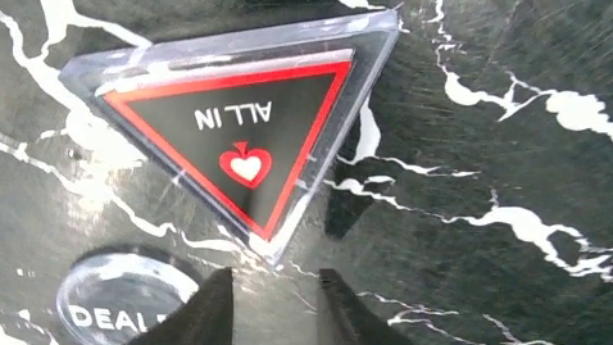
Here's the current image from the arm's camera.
Euclidean distance to the triangular marker at (236, 103) from fingertips - 5.1 cm
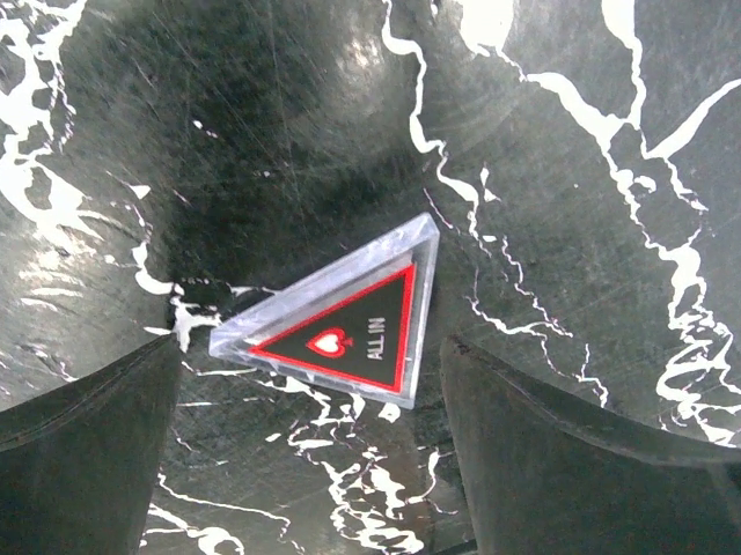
Euclidean distance to the triangular marker at (334, 332) from fingertips - 1.4 cm
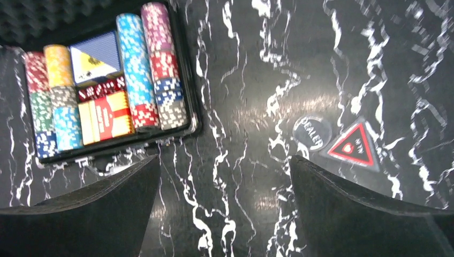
Euclidean distance to the yellow disc at (59, 70) from fingertips - 36.1 cm
